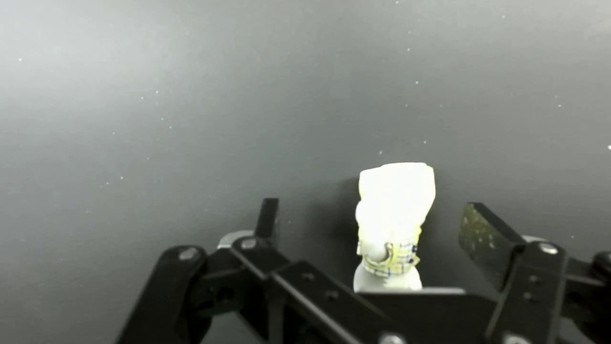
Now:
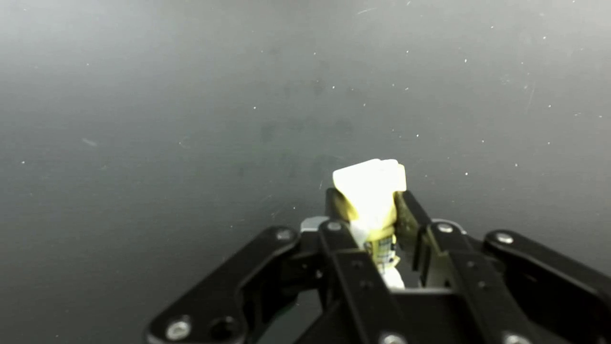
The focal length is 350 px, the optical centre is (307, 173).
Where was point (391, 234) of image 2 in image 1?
moved
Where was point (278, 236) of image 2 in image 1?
on the gripper
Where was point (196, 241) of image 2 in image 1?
out of view
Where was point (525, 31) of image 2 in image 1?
out of view
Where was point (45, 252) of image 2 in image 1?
out of view
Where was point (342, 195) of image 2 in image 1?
moved
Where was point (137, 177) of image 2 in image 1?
out of view
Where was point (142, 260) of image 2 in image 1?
out of view
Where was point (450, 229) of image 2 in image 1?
on the gripper
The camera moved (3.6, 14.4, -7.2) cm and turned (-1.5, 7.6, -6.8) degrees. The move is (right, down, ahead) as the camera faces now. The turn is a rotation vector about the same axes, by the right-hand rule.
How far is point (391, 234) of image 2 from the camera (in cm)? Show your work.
Same point in image 1: it moved, so can't triangulate
Depth ≈ 16.9 cm
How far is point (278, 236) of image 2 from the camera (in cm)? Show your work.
Same point in image 1: it moves with the camera, so can't triangulate
Depth ≈ 11.9 cm
